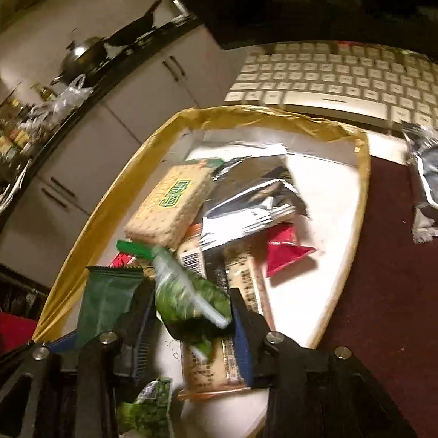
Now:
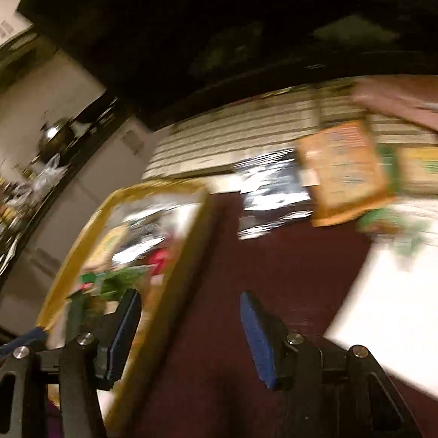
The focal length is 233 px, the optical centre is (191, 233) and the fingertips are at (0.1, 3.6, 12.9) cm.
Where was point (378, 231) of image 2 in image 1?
out of view
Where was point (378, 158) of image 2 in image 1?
out of view
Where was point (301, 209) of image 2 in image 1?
out of view
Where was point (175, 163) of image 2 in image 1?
[279, 90]
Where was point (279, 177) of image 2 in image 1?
out of view
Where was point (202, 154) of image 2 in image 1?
[324, 90]
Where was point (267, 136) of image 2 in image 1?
[415, 101]
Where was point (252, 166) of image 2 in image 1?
[417, 136]
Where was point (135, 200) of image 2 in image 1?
[212, 129]
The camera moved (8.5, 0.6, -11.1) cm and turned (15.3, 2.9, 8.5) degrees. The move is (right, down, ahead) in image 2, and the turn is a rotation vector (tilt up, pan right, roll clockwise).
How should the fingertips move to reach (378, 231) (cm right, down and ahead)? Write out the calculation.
Match in image 1: out of view, so can't triangulate
Estimated depth ≈ 13.9 cm
Right of the camera ≈ 14.8 cm
Down from the camera ≈ -0.1 cm
Offset = (right, down, depth) - fingertips = (14.8, -0.1, 13.9) - (0.1, 3.6, 12.9) = (14.7, -3.7, 1.0) cm
Between the fingers? no
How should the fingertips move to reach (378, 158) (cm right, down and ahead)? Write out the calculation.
Match in image 1: out of view, so can't triangulate
Estimated depth ≈ 14.8 cm
Right of the camera ≈ 16.6 cm
Down from the camera ≈ -6.7 cm
Offset = (right, down, depth) - fingertips = (16.6, -6.7, 14.8) - (0.1, 3.6, 12.9) = (16.5, -10.3, 1.9) cm
Between the fingers? no
